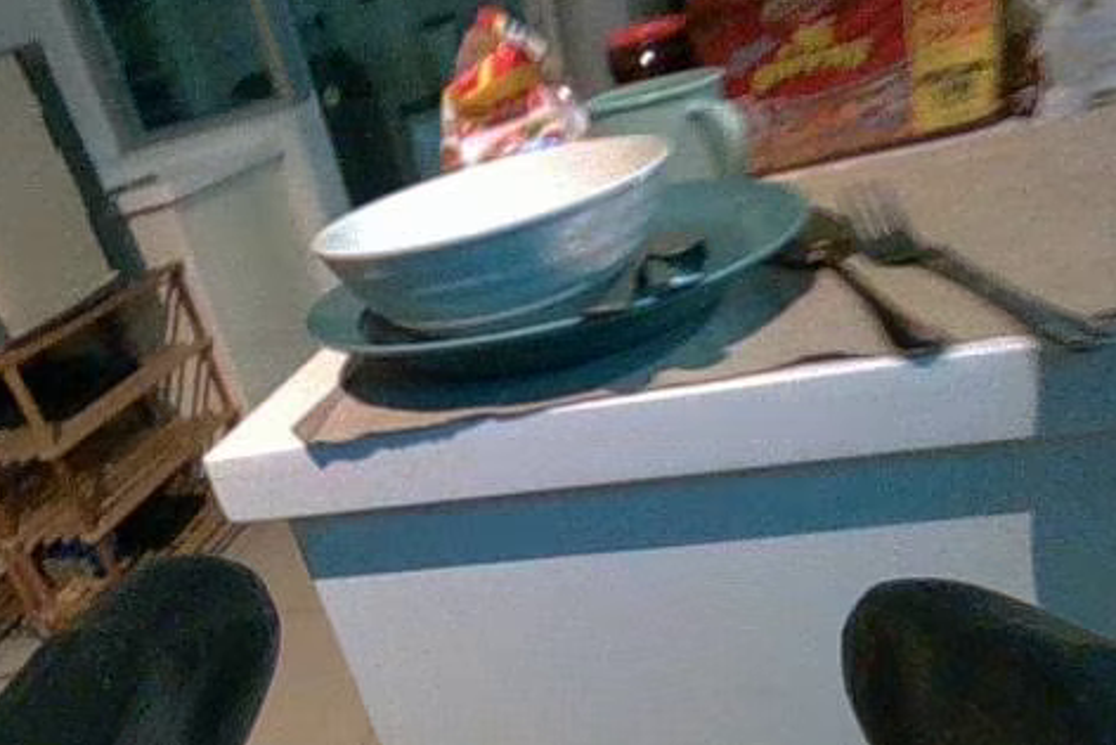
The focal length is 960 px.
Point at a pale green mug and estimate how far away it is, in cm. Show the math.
Pixel: (677, 117)
Edge pixels: (592, 133), (743, 120)
Size in pixels = sqrt((743 - 592)^2 + (133 - 120)^2) = 152 px
Real size: about 8.7 cm
Depth = focal length * real size / size in pixels = 960 * 8.7 / 152 = 54.9 cm
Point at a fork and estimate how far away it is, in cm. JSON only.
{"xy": [951, 268], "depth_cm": 38.8}
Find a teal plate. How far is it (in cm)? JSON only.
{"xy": [743, 223], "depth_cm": 45.4}
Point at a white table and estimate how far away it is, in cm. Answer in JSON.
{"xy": [667, 419], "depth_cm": 35.9}
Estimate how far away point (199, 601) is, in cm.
8.6
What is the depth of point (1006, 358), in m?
0.320
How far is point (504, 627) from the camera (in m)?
0.450
